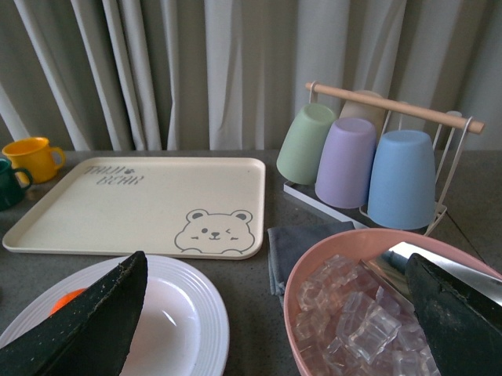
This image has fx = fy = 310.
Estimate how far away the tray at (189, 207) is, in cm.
52.5
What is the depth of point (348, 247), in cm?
31.1
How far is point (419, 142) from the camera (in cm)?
33.6
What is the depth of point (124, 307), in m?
0.084
